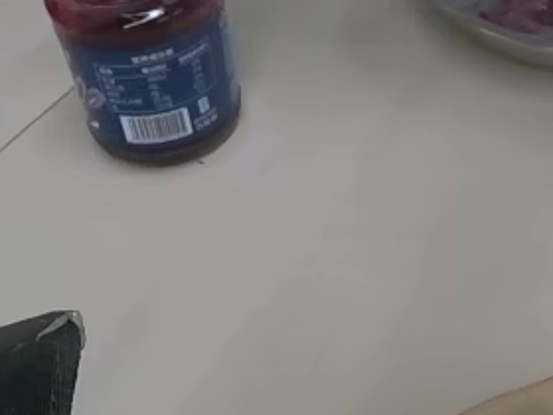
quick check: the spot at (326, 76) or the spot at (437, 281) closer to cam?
The spot at (437, 281)
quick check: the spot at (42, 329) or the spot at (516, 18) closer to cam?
The spot at (42, 329)
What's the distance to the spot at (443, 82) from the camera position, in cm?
30.3 cm
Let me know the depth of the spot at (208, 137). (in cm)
28.1 cm
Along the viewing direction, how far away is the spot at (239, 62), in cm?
32.3 cm
